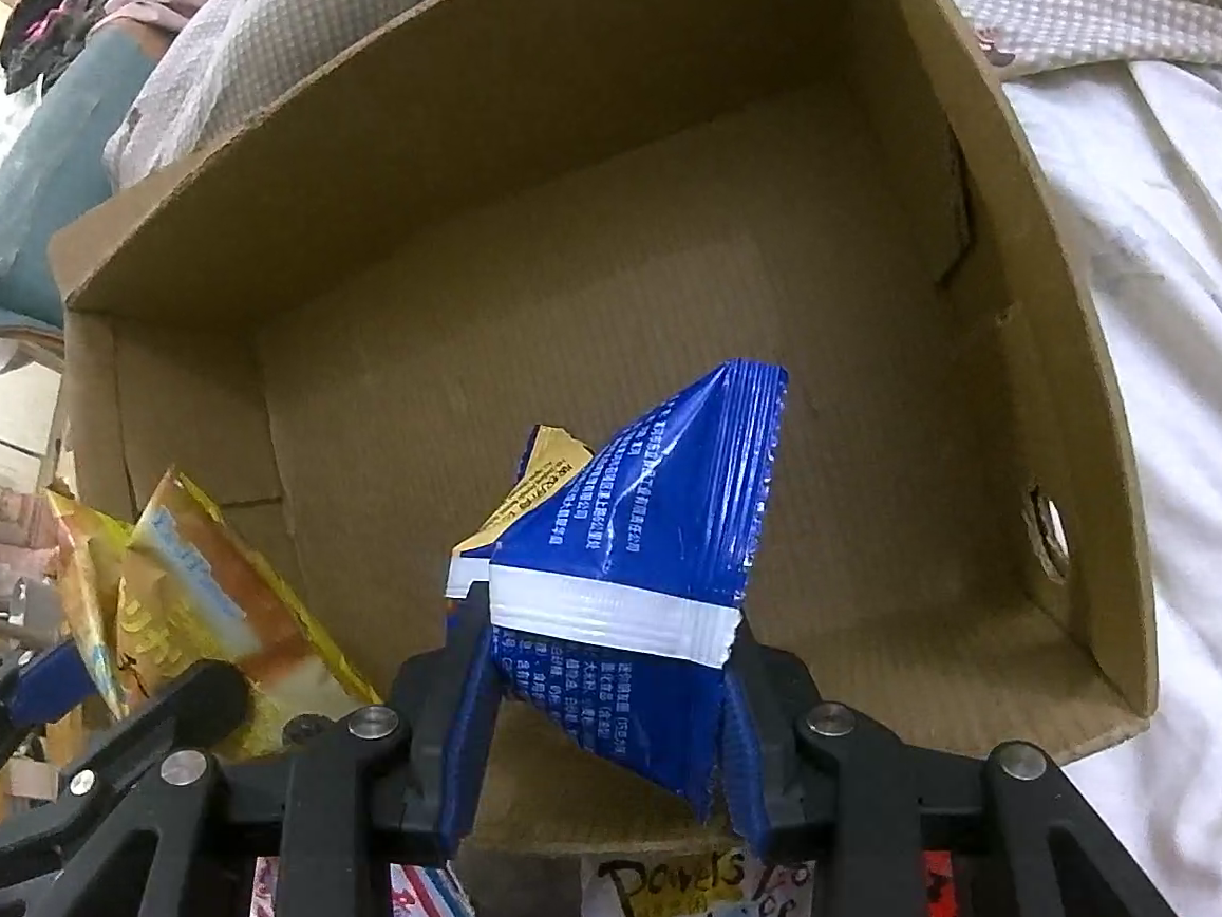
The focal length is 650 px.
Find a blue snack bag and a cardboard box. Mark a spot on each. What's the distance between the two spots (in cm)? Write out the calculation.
Blue snack bag: at (617, 582), depth ≈ 9.5 cm
Cardboard box: at (717, 125), depth ≈ 19.6 cm
Offset across the image ≈ 12.9 cm
Depth offset = 19.6 - 9.5 = 10.1 cm
Distance = sqrt(offset across the image^2 + depth offset^2) = sqrt(12.9^2 + 10.1^2) = 16.4 cm
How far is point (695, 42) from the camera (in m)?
0.153
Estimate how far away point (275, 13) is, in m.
0.290
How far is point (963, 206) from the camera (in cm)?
12.1
